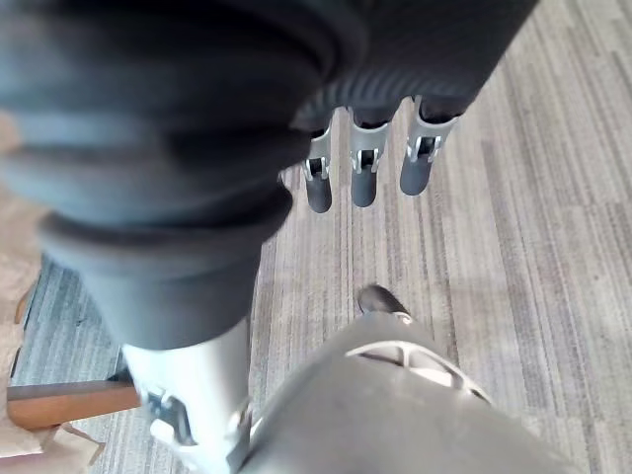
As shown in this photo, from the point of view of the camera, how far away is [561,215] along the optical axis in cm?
60.1

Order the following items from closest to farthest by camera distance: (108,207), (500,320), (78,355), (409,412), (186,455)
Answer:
(108,207) → (186,455) → (409,412) → (500,320) → (78,355)

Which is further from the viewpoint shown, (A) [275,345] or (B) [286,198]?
(A) [275,345]

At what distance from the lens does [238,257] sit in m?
0.070

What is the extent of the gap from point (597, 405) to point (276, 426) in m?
0.626

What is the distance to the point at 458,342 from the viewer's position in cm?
58.0

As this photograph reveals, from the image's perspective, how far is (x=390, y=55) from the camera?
67mm

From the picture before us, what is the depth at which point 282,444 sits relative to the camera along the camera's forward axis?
0.147 metres

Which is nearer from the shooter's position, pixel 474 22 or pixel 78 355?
pixel 474 22

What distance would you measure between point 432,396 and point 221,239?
0.559 feet

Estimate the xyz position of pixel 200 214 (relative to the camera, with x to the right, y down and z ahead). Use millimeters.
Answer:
(-20, -7, 62)

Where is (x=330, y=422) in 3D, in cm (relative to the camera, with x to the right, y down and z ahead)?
(1.5, 8.6, 15.8)

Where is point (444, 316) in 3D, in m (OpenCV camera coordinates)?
(0.275, 0.123, 0.598)

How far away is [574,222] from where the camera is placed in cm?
59.1

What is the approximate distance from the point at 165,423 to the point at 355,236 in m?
0.627

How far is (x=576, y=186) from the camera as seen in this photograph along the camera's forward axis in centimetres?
61.0

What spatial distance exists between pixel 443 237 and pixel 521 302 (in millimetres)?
180

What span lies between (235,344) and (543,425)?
0.651 meters

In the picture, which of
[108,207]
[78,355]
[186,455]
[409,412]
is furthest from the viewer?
[78,355]

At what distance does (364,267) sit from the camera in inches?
26.17

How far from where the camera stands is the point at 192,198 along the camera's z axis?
0.192 feet

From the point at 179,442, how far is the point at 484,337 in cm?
61.2
